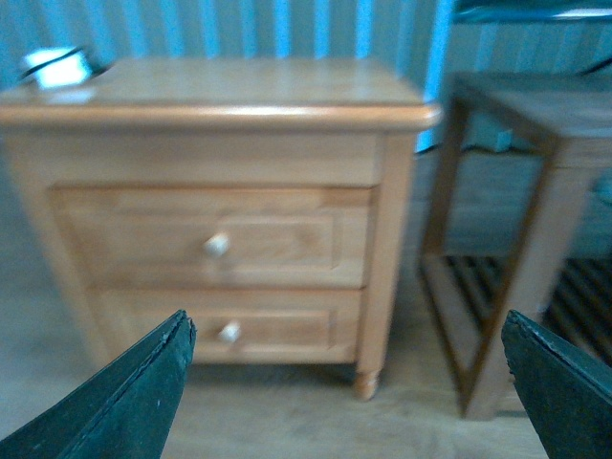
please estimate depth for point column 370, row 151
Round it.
Point column 370, row 151 appears at a camera distance of 41 centimeters.
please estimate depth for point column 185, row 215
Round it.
Point column 185, row 215 appears at a camera distance of 45 centimeters.
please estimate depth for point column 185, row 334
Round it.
Point column 185, row 334 appears at a camera distance of 9 centimeters.
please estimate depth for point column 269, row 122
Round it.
Point column 269, row 122 appears at a camera distance of 38 centimeters.
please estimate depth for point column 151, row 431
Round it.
Point column 151, row 431 appears at a camera distance of 8 centimeters.
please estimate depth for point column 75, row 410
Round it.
Point column 75, row 410 appears at a camera distance of 6 centimeters.
